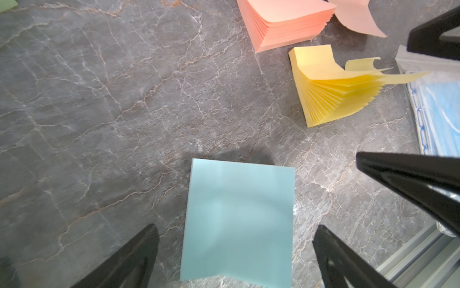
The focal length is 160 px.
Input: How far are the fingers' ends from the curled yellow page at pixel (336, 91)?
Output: around 13.2 centimetres
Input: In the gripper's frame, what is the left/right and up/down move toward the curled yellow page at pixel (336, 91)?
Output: 8.7 centimetres right, 6.3 centimetres up
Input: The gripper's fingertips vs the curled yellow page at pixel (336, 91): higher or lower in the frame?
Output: lower
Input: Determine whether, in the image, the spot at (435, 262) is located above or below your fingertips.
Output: below
